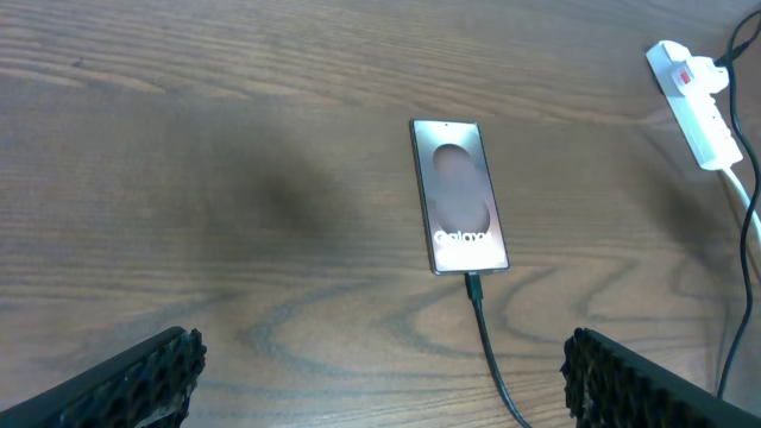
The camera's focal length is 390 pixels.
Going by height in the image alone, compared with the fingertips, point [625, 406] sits lower.
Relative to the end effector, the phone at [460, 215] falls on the right.
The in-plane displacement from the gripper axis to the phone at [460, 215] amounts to 7.4 centimetres to the right and 9.1 centimetres down.
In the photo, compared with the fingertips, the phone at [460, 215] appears higher.
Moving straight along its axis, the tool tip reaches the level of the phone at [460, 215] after 26.2 centimetres.
